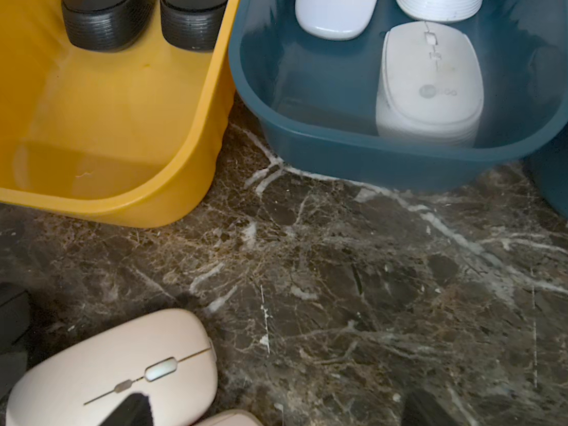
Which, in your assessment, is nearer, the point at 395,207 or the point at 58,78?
the point at 395,207

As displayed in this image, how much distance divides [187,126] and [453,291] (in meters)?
0.190

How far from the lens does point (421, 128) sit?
0.195 m

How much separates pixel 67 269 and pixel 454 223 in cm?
23.6

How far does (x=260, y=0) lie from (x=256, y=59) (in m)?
0.031

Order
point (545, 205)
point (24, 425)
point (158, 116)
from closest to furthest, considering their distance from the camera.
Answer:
point (24, 425)
point (545, 205)
point (158, 116)

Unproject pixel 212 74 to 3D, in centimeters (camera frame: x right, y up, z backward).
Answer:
(-3.5, 6.3, -16.8)

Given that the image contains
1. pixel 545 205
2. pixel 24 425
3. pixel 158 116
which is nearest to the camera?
pixel 24 425

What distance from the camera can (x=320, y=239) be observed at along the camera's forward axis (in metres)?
0.209

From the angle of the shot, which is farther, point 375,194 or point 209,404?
point 375,194

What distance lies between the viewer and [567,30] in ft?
0.545

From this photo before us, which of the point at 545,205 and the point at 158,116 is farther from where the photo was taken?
the point at 158,116

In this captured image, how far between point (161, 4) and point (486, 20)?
8.76 inches

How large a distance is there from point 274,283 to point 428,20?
195mm

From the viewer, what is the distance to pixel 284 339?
0.629 ft

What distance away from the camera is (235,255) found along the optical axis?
0.682 feet

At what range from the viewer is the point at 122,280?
20.7 centimetres

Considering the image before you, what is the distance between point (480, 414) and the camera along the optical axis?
0.176m

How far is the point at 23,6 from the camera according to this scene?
227mm

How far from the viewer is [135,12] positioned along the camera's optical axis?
0.803 feet

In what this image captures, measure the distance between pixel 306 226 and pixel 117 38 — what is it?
0.598ft

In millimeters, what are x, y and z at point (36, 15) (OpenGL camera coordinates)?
(-172, 128, -237)

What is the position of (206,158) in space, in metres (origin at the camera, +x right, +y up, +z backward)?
(-0.041, 0.027, -0.181)
